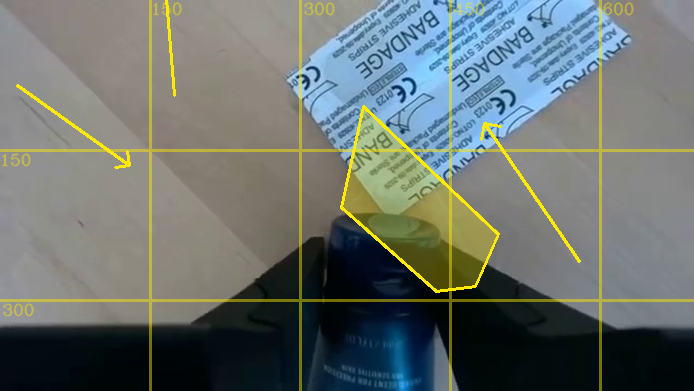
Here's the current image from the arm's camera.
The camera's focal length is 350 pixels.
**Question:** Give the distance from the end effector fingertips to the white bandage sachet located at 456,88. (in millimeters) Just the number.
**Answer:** 56

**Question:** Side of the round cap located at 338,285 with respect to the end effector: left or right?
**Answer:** left

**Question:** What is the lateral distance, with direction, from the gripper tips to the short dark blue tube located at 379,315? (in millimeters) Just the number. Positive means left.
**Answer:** 2

